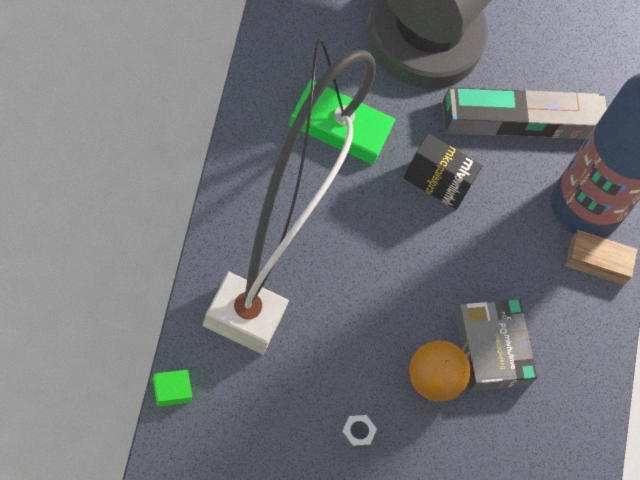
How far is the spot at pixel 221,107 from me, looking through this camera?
1.82 metres
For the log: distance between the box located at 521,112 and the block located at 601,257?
0.19 metres
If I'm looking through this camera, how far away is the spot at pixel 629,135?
1.62 metres
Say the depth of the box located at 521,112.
1.84 metres
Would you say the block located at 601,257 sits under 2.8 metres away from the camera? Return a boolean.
true
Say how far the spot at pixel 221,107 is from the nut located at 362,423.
0.40 metres
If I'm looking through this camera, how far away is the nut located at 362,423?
1.68 metres
